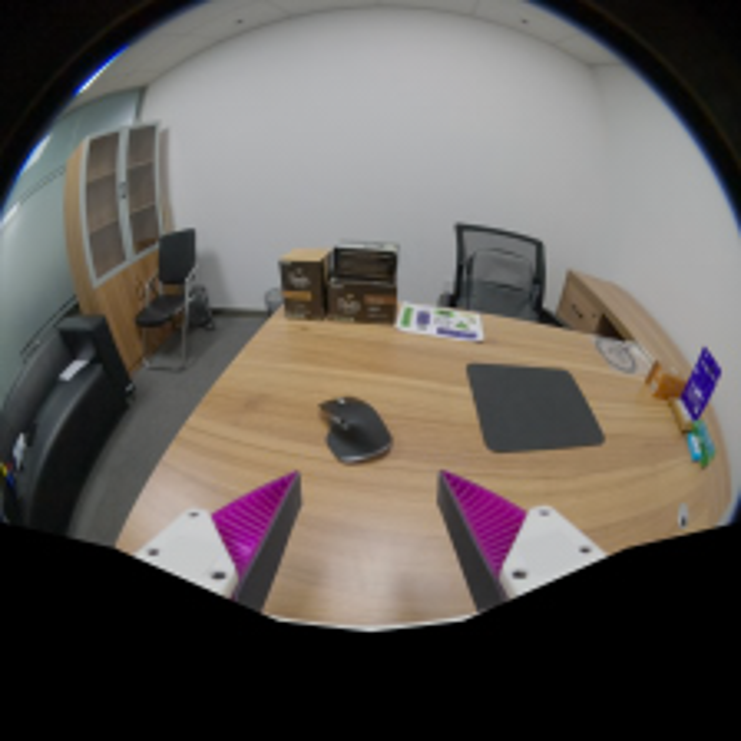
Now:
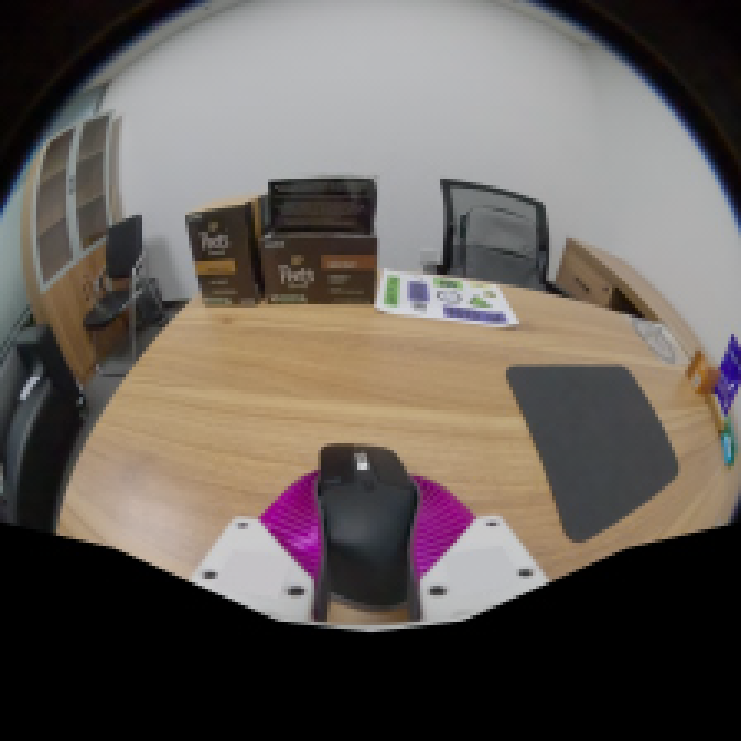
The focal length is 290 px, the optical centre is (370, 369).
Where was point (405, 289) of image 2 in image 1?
[415, 316]
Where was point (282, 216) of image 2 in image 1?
[341, 268]
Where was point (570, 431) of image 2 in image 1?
[500, 398]
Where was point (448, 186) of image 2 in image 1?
[461, 230]
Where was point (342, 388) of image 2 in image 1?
[373, 367]
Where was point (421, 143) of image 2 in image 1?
[445, 184]
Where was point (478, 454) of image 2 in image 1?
[439, 401]
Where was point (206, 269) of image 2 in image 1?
[290, 295]
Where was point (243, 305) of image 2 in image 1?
[313, 320]
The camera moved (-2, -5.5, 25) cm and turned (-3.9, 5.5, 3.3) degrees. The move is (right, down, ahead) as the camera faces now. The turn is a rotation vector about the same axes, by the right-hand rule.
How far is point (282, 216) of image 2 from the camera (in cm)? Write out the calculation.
Match in image 1: (341, 268)
Lens distortion: too large to triangulate
Estimated depth ≈ 31.1 cm
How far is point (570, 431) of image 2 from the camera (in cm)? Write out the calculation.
Match in image 1: (500, 398)
Lens distortion: too large to triangulate
Estimated depth ≈ 23.2 cm
